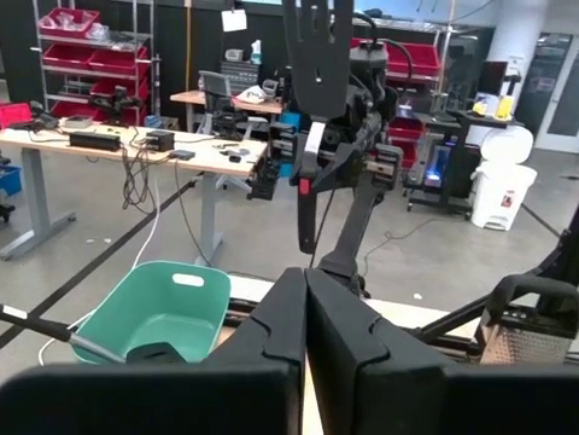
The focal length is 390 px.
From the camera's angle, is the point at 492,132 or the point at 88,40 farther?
the point at 88,40

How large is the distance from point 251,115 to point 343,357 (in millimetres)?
3860

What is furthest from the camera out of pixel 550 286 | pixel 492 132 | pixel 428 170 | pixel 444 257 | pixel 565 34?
pixel 565 34

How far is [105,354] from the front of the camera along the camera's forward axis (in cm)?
53.0

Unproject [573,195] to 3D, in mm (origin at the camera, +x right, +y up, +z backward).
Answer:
(3483, 273, -4947)

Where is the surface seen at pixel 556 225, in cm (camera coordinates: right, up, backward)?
(262.7, -7.8, -395.9)

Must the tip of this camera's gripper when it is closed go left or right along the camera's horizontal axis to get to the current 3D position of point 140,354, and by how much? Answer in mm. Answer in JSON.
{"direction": "left", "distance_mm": 256}

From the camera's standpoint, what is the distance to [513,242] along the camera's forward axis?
3.53m

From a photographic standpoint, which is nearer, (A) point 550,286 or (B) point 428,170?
(A) point 550,286

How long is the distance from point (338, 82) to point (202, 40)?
470.6 centimetres

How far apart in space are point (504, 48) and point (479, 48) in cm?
27.4

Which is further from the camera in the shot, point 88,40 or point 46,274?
point 88,40

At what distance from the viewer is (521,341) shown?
593mm

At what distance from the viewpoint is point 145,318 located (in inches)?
28.45

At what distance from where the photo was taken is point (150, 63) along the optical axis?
14.708 ft

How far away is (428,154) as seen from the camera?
408.8 cm

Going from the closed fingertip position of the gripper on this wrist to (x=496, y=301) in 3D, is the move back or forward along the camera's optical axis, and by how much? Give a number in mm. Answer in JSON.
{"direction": "forward", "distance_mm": 492}

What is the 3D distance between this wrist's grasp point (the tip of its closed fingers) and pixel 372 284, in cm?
261.0

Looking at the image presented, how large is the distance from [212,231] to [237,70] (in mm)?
2639

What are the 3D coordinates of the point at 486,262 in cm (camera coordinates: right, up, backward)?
(152.7, -35.2, -309.9)

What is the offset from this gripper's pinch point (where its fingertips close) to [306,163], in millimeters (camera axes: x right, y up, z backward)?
(16, 84, -363)

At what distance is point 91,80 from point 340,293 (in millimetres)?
5355

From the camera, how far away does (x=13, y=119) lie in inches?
86.61

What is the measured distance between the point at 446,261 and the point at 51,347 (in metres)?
2.67

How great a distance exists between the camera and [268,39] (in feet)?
14.77

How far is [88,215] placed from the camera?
9.983 feet

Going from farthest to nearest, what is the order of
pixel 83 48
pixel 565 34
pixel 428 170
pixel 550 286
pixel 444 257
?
pixel 565 34, pixel 83 48, pixel 428 170, pixel 444 257, pixel 550 286
